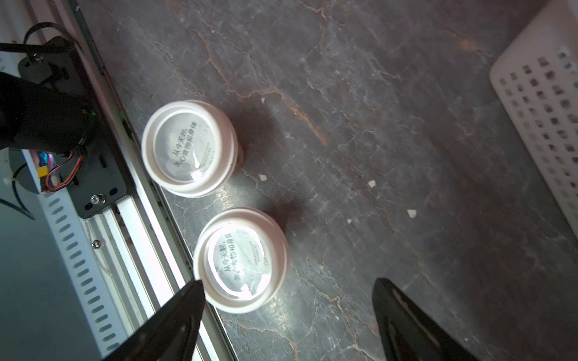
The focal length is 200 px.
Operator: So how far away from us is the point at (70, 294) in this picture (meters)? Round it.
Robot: I'd estimate 0.24 meters.
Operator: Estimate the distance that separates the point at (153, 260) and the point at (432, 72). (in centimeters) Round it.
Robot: About 36 centimeters apart.
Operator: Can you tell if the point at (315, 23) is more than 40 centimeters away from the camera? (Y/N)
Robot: N
